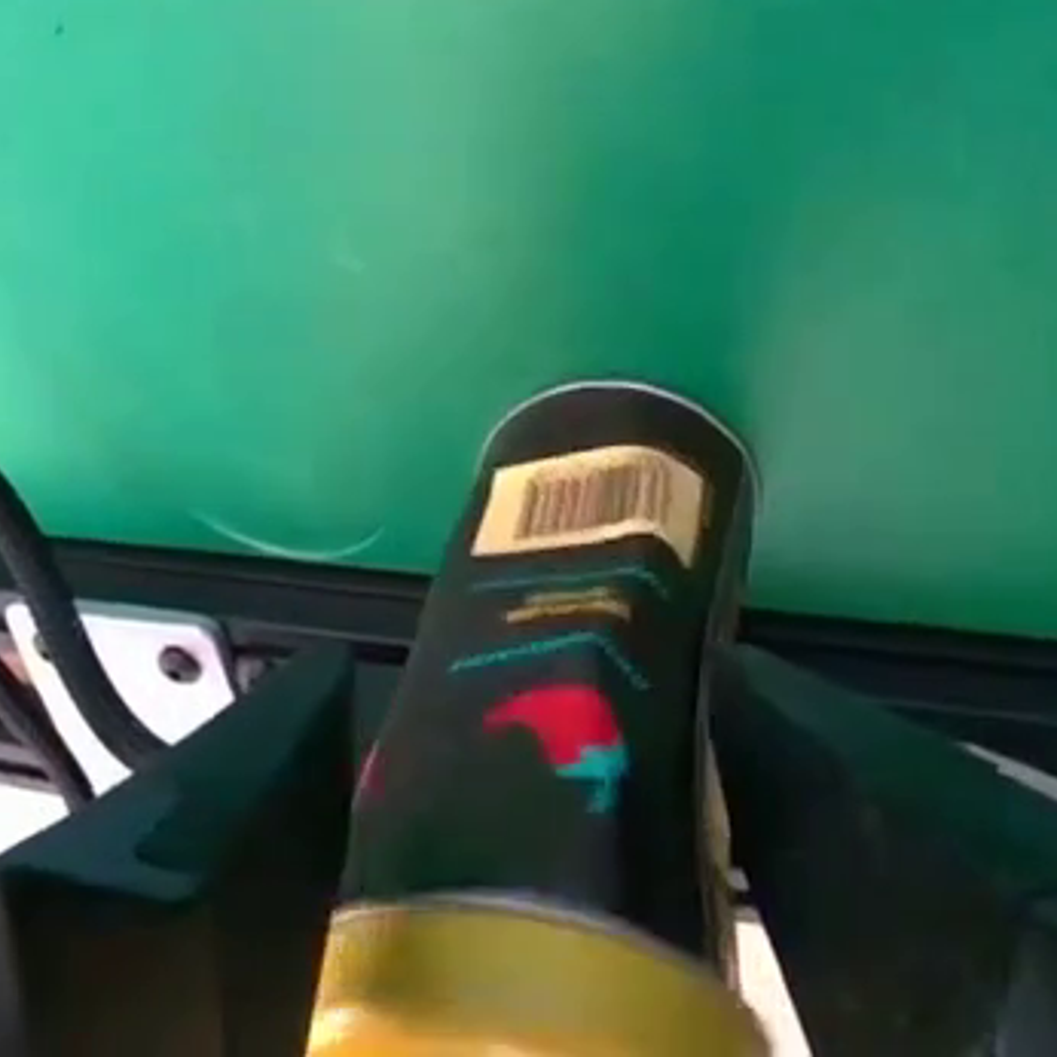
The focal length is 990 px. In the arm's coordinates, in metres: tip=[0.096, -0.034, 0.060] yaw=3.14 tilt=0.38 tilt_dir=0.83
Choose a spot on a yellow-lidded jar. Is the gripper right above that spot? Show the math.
Yellow-lidded jar: at (569, 719)
Where the gripper would land: (576, 443)
Gap right in the picture ~ 0.007 m
Gap up in the picture ~ -0.006 m
Picture right, in the arm's axes = (cos(yaw), sin(yaw)) = (cos(3.14), sin(3.14)) = (-1.000, 0.002)
Picture up, in the arm's axes = (-sin(yaw), cos(yaw)) = (-0.002, -1.000)
Move = gap right * picture right + gap up * picture up = 0.007 * (-1.000, 0.002) + (-0.006) * (-0.002, -1.000) = (-0.007, 0.006) m
New position = tip + move = (0.096, -0.034) + (-0.007, 0.006) = (0.089, -0.028) m
Distance to move = sqrt((-0.007)**2 + 0.006**2) = 0.009 m
Lined up (within 0.02 m)? 0.009 < 0.02, so yes
